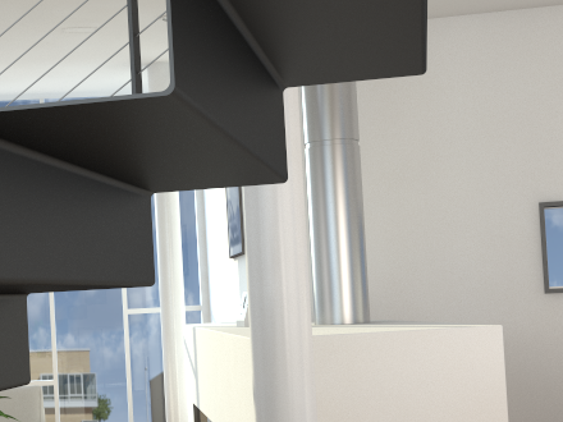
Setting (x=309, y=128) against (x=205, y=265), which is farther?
(x=205, y=265)

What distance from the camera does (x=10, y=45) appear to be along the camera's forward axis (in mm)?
6082

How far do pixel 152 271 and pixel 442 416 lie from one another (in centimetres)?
166

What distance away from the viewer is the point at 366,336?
340 cm

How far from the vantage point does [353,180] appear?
4506mm

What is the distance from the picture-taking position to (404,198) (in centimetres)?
530

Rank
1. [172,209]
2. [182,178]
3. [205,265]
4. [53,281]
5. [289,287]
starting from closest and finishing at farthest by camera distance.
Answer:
[53,281], [182,178], [289,287], [172,209], [205,265]

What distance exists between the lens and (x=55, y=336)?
298 inches

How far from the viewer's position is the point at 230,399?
4.00 metres

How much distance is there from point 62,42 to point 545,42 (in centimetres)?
251

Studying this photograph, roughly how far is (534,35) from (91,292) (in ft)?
12.0

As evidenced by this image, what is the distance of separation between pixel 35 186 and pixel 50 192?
59mm

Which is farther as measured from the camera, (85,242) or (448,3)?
(448,3)

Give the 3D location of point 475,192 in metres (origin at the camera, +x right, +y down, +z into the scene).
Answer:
(0.87, -0.08, 5.26)

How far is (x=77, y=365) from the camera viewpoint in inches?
299

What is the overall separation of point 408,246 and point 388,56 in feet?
11.6

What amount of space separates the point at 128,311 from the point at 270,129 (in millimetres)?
6009

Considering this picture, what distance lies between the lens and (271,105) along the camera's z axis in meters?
1.83

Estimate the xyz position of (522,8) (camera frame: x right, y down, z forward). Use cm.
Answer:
(107, -91, 528)

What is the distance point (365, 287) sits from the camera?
450 centimetres

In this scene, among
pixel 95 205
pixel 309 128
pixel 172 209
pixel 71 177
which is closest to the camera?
pixel 71 177

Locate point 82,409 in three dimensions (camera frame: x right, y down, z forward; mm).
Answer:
(-1350, 1353, 7579)

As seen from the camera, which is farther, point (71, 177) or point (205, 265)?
point (205, 265)
